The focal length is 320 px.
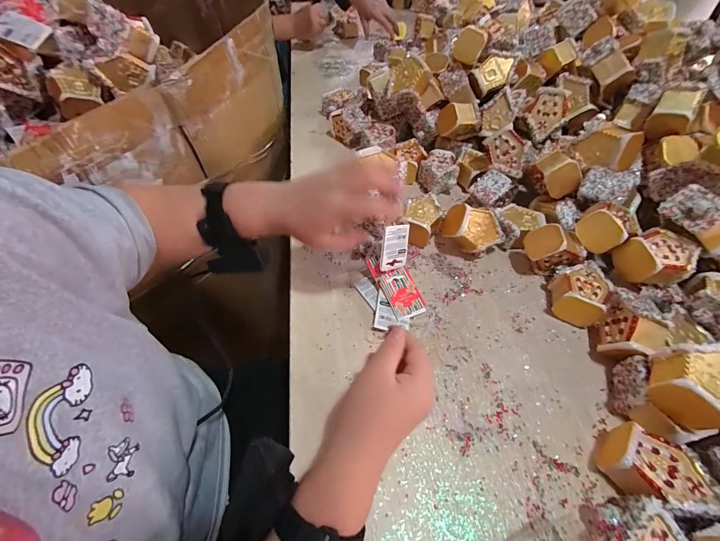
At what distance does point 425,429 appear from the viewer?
332 millimetres

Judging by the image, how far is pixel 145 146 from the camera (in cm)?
42.4

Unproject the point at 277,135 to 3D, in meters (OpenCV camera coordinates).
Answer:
(-0.191, -0.311, 0.729)

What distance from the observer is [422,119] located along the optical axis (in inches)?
24.07

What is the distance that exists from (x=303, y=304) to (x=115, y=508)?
9.90 inches

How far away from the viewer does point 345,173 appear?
32.0cm

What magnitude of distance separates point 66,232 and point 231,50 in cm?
42.8

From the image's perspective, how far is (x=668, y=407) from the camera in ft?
0.99

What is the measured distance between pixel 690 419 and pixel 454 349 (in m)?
0.21

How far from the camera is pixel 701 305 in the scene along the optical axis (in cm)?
37.0

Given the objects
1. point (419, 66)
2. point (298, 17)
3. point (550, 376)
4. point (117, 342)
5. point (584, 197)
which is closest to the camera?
point (117, 342)

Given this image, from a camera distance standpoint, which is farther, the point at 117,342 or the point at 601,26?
the point at 601,26

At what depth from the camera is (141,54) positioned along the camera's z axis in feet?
1.77

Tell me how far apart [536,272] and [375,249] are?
242 mm

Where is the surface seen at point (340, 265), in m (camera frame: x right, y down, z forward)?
(-0.028, -0.008, 0.465)

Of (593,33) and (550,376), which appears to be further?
(593,33)

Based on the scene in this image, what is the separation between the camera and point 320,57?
0.97m

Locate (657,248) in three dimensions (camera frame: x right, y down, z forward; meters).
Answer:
(0.357, -0.026, 0.381)

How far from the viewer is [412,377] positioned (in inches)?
10.35

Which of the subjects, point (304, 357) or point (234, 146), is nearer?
point (304, 357)

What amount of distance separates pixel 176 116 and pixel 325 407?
438 millimetres

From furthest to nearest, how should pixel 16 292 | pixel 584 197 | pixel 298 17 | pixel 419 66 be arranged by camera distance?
pixel 298 17 > pixel 419 66 > pixel 584 197 > pixel 16 292

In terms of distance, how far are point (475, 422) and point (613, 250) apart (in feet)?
0.95
